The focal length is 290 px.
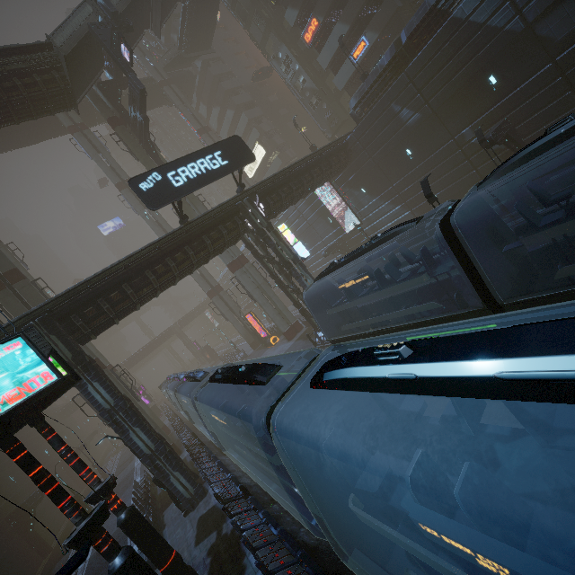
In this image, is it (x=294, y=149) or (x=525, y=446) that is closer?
(x=525, y=446)

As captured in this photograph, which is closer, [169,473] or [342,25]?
[169,473]

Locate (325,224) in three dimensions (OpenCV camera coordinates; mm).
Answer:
(4619, -7663, 34781)

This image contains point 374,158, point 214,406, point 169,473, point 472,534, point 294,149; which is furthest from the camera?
point 294,149

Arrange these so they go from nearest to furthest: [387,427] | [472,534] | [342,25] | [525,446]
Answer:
[472,534]
[525,446]
[387,427]
[342,25]

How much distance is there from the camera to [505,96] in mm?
18312

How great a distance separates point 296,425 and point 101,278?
47.0 feet

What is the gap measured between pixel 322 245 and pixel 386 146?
1467cm

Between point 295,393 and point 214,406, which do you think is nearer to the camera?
point 295,393

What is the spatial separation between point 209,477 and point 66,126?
145 feet

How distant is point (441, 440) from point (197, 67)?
60.3m

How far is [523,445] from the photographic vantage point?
11.1 feet

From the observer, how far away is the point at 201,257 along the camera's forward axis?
18297 millimetres

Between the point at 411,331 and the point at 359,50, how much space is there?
33.0 meters

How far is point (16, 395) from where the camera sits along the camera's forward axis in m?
6.18

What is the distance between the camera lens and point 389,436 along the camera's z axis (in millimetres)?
5129

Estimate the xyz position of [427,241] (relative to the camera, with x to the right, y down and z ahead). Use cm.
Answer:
(1279, -423, 2631)

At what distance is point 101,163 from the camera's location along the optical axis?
121 ft

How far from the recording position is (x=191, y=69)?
48.3 metres

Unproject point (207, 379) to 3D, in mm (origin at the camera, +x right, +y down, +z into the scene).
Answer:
(-4855, 5560, 17359)

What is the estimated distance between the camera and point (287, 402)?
16.9 feet

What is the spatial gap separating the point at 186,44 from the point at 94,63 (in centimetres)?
1902

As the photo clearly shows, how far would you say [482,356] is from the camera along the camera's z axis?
2.21 m
